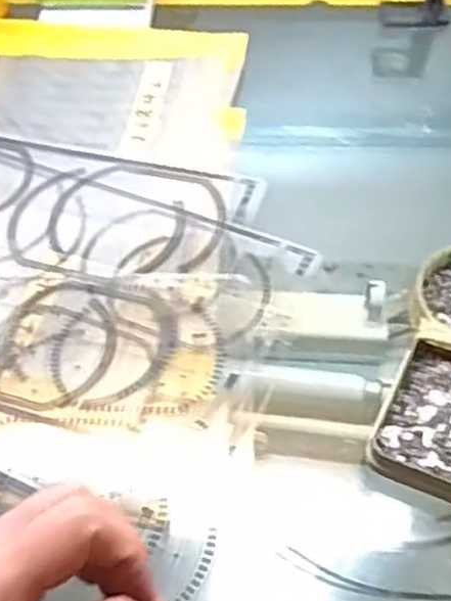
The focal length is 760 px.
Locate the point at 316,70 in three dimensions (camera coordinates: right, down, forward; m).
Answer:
(0.098, -0.251, 0.887)

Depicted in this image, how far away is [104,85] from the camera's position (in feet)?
2.07

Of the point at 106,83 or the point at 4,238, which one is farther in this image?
the point at 106,83

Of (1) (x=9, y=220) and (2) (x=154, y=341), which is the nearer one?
(2) (x=154, y=341)

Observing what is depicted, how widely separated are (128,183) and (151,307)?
121 mm

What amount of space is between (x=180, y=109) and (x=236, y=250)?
15.8cm

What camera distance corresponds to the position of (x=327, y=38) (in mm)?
869

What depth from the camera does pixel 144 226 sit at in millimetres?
513

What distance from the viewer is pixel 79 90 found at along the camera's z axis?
62.6 cm

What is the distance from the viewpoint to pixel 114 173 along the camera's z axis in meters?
0.55

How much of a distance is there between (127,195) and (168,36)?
0.19 metres

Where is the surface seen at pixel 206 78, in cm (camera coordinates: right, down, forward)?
(-1.7, -17.2, 62.0)

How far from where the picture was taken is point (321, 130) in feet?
3.02

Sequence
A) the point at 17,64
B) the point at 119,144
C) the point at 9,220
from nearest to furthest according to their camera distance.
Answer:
1. the point at 9,220
2. the point at 119,144
3. the point at 17,64

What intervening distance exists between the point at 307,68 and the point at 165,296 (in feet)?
1.64

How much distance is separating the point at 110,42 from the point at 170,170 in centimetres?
16.8

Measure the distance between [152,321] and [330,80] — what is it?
1.739 feet

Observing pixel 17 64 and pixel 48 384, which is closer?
pixel 48 384

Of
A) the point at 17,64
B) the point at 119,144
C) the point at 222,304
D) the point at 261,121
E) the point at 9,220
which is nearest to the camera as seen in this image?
the point at 222,304

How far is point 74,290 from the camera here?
0.47 m

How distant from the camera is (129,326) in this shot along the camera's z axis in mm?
454

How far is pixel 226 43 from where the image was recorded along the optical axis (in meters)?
0.66

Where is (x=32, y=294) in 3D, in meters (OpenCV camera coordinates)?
(-0.122, -0.004, 0.472)
